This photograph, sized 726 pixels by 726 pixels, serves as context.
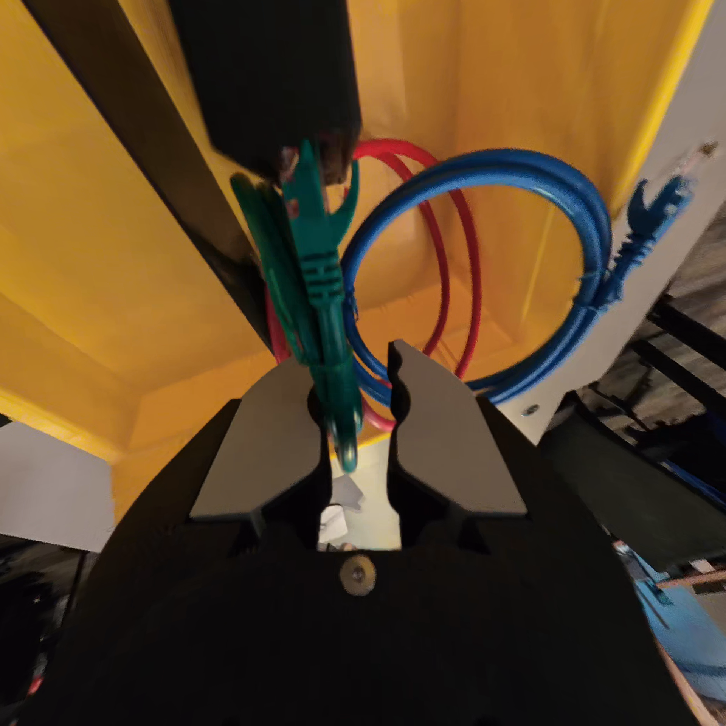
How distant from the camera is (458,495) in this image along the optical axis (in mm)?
67

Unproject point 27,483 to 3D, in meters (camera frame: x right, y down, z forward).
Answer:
(-0.298, 0.107, 0.271)

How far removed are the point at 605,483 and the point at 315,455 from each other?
1.180 m

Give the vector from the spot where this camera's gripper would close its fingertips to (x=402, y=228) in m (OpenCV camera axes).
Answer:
(0.028, -0.081, 0.054)

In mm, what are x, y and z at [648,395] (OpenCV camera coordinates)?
(2555, 293, 2724)

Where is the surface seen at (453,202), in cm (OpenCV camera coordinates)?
(5.8, -10.2, 19.4)

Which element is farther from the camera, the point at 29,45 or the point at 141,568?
the point at 29,45

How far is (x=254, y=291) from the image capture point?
0.131 metres

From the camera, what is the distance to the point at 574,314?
0.394 feet

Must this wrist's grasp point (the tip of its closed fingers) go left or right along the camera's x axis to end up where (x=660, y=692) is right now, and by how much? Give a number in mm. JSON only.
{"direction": "right", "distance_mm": 42}

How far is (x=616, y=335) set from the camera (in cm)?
38.6

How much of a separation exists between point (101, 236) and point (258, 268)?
8.7 cm

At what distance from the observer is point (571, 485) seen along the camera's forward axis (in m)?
1.056

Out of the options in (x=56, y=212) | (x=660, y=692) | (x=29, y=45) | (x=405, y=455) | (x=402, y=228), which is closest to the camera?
(x=660, y=692)

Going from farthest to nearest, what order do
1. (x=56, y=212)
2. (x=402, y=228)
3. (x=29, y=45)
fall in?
(x=402, y=228)
(x=56, y=212)
(x=29, y=45)

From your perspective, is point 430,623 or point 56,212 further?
point 56,212

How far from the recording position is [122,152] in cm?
13.6

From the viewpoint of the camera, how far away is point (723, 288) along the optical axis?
1799 millimetres

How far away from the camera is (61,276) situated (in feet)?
0.537

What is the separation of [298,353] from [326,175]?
43 millimetres

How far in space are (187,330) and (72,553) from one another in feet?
7.621

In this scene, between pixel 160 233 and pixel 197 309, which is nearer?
pixel 160 233

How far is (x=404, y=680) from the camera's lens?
4.0cm

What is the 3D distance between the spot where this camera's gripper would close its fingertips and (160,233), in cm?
12.4

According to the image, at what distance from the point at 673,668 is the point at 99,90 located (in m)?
6.788

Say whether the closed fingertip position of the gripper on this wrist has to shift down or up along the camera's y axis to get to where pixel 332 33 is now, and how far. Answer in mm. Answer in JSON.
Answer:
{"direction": "up", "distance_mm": 49}

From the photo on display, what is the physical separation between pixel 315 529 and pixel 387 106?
210 millimetres
